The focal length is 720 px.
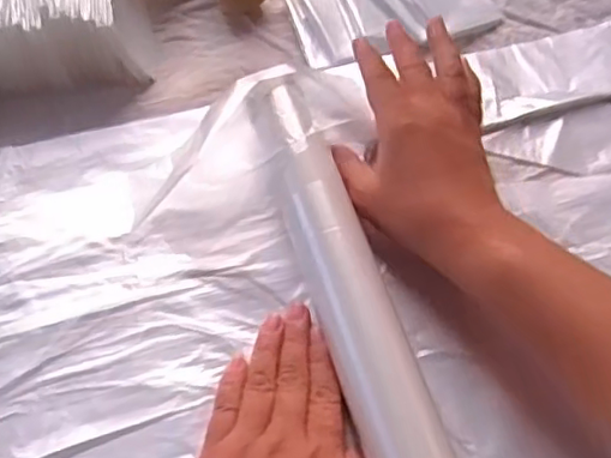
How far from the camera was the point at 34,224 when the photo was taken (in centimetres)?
41.5

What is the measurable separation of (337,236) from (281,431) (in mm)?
105

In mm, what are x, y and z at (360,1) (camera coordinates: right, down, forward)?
(39, -164, 511)

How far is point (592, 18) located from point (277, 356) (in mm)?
352

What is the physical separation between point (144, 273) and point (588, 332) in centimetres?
22.5

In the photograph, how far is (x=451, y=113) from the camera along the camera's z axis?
1.346 ft

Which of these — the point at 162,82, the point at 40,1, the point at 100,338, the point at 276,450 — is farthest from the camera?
the point at 162,82

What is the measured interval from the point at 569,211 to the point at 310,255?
0.16m

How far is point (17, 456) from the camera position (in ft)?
1.17

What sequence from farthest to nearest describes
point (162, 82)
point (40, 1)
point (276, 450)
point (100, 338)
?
point (162, 82) → point (40, 1) → point (100, 338) → point (276, 450)

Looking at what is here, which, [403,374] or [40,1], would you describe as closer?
[403,374]

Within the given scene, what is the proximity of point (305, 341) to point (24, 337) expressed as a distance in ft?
0.49

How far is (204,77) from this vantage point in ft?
1.59

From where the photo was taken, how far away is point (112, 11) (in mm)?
436

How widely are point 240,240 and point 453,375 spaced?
0.445ft

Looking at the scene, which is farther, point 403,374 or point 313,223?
point 313,223

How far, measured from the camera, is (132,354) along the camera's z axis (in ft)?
1.27

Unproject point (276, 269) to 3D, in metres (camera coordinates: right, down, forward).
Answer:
(-0.017, 0.022, 0.417)

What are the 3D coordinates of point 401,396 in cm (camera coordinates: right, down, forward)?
(4.4, 7.8, 35.9)

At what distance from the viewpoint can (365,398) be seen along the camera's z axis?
36.1 cm

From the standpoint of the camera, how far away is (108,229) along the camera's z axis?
0.42 m

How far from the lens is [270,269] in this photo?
1.364 ft

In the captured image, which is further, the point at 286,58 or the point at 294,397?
the point at 286,58
